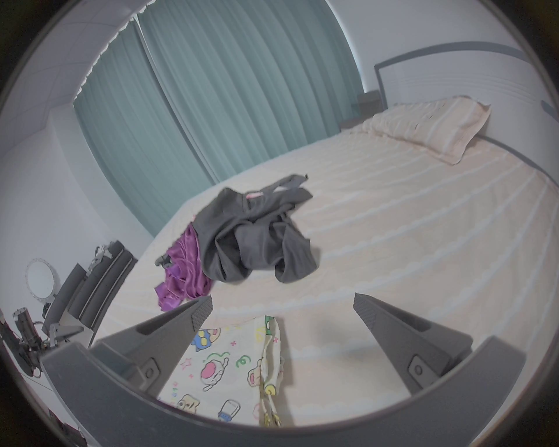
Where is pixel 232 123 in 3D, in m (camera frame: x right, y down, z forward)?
(-0.436, -0.931, 1.216)

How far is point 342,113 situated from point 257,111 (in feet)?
2.700

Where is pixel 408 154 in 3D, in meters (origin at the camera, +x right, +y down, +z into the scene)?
(0.454, -0.244, 0.399)

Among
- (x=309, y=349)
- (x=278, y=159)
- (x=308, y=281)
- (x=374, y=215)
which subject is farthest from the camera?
(x=278, y=159)

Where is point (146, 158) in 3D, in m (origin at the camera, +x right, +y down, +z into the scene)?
(-1.553, -0.764, 1.311)

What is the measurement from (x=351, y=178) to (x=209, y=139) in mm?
1423

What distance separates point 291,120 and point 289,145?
0.771 feet

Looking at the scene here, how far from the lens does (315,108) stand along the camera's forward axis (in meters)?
1.159

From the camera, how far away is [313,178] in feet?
1.759

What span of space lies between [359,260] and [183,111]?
1768 mm

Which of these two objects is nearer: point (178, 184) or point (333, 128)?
point (333, 128)

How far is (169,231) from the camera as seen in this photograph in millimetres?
827

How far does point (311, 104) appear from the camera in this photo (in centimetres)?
113.3

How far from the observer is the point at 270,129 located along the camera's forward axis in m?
1.262

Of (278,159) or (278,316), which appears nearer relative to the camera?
(278,316)

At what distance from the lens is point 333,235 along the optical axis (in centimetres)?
29.7

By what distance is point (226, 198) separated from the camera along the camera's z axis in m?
0.392

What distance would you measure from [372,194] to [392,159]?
235 mm

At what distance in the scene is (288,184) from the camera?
1.885ft

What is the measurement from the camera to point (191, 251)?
332mm

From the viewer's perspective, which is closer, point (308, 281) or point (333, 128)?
point (308, 281)

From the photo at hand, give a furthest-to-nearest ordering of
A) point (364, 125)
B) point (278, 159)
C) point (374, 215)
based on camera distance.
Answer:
point (278, 159) > point (364, 125) > point (374, 215)

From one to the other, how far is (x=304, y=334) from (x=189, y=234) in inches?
13.70
